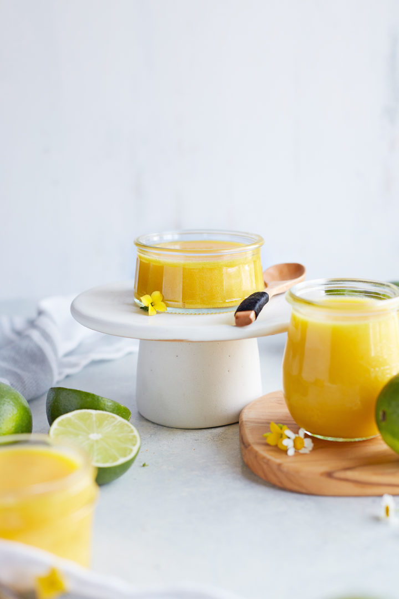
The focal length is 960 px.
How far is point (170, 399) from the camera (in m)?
0.709
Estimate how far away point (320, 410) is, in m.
0.622
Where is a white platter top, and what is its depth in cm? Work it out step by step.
Position in the image: (169, 326)
Edge pixels: (70, 309), (286, 328)
Span in pixels = √((286 - 70)² + (328 - 309)²) = 217 px
Actual span ≈ 15.0 cm
Distance = focal length · actual span / span in pixels = 960 · 15.0 / 217 = 66.4 cm
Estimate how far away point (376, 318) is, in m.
0.621
